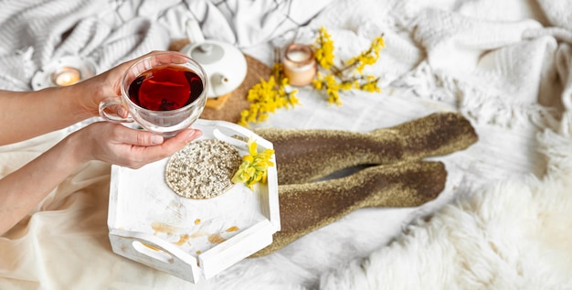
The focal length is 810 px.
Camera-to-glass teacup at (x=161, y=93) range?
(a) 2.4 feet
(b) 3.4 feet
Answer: b
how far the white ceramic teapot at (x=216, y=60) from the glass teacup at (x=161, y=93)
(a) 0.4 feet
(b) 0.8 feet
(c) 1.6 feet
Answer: c
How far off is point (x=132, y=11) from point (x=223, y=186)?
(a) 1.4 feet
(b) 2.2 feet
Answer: b
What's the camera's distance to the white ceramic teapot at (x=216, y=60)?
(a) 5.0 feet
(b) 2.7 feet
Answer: a
